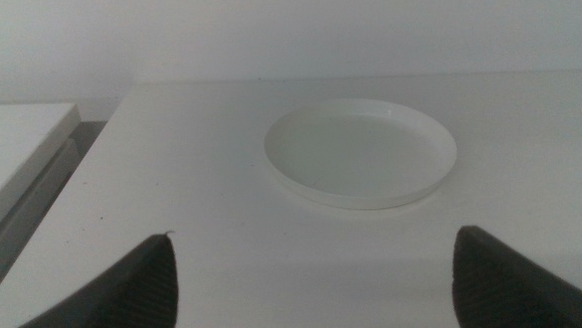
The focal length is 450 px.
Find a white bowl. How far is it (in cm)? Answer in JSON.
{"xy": [362, 153], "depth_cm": 45.6}
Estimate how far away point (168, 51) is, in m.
0.598
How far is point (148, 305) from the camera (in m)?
0.100
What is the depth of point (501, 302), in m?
0.095
